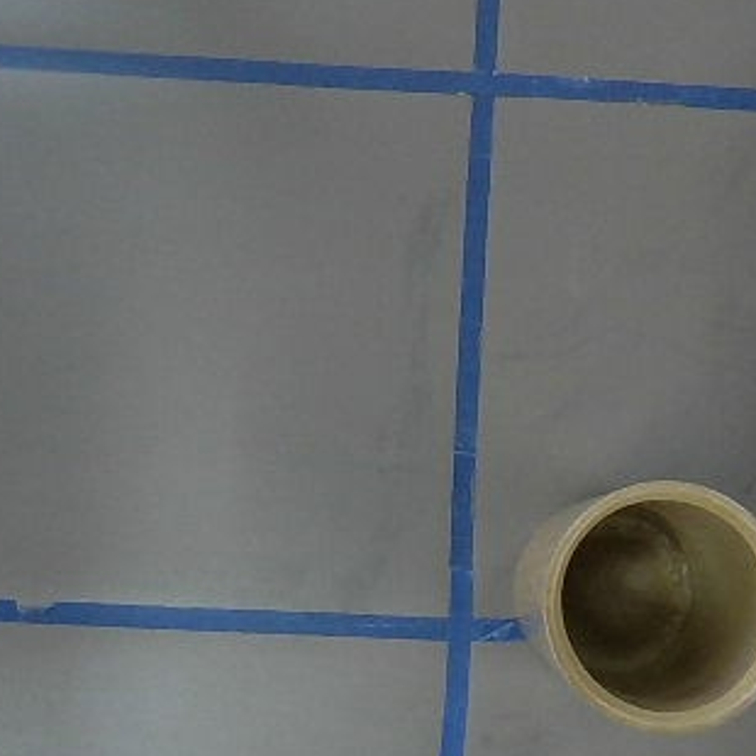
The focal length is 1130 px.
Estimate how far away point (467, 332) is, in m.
0.49
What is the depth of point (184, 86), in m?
0.49
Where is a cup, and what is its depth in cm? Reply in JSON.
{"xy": [652, 591], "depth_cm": 48.4}
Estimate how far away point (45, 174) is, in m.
0.49
